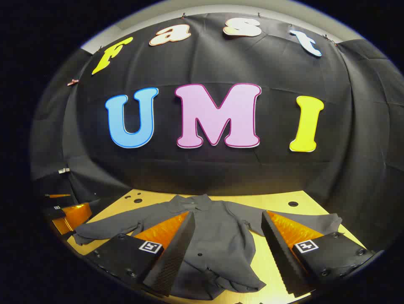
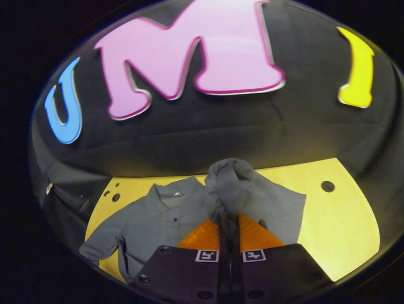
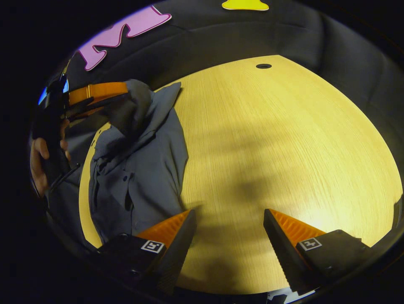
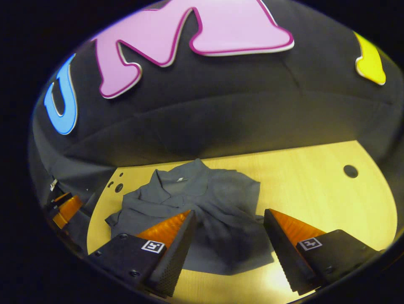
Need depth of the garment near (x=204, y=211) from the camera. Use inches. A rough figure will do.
11 inches
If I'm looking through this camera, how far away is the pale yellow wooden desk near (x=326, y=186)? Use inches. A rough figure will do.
8 inches
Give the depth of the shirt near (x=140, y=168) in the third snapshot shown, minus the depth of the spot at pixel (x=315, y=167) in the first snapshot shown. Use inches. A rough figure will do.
-11 inches
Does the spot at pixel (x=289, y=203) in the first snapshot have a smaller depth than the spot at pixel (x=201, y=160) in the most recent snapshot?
no
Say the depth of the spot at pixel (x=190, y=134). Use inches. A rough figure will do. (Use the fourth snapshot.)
13 inches
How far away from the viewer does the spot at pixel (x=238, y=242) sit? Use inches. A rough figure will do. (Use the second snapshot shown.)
3 inches
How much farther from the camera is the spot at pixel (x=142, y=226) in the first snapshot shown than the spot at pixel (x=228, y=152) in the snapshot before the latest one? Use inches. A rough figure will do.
8 inches
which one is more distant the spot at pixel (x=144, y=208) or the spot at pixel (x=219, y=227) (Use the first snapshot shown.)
the spot at pixel (x=144, y=208)
